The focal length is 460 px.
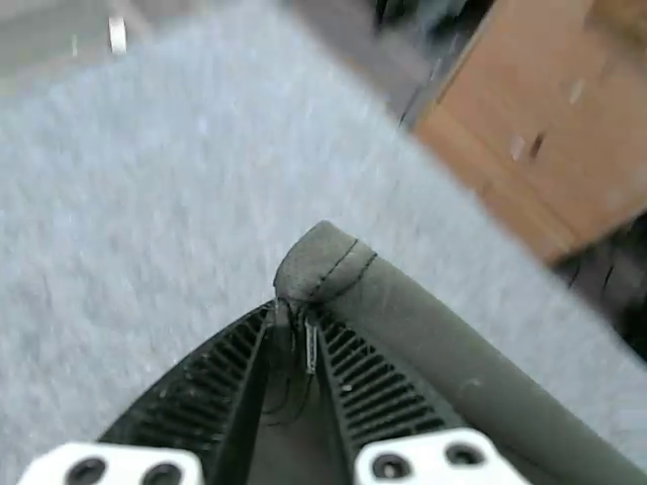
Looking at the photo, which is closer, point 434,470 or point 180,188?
point 434,470

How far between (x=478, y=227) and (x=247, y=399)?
409 mm

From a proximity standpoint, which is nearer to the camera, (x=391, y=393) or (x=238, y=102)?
(x=391, y=393)

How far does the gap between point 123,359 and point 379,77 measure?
129.4cm

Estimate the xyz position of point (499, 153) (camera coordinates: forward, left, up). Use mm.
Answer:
(1030, -420, 187)

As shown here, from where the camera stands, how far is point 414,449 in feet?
0.24

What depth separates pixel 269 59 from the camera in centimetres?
53.1

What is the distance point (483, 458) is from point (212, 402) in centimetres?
5.0

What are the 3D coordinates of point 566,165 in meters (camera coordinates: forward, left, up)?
(0.955, -0.526, 0.148)

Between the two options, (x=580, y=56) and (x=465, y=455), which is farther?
(x=580, y=56)

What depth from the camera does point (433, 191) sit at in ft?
1.56

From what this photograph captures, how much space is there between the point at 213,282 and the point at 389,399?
31.7 cm

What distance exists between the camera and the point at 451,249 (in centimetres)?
44.4

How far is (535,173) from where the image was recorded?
101.0cm

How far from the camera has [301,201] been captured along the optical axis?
0.44 meters

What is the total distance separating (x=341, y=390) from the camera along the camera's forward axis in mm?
93

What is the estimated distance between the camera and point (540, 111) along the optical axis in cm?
92.1

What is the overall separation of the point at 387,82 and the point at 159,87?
3.554 ft

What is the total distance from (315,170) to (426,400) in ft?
1.28

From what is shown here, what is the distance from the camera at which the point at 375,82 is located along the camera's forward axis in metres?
1.43

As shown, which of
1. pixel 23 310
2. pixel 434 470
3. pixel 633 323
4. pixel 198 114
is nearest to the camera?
pixel 434 470

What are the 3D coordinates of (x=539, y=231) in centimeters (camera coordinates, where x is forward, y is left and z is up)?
(109.9, -54.1, 1.2)

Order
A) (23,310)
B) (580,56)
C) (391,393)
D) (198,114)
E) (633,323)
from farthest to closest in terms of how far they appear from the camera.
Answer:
1. (633,323)
2. (580,56)
3. (198,114)
4. (23,310)
5. (391,393)
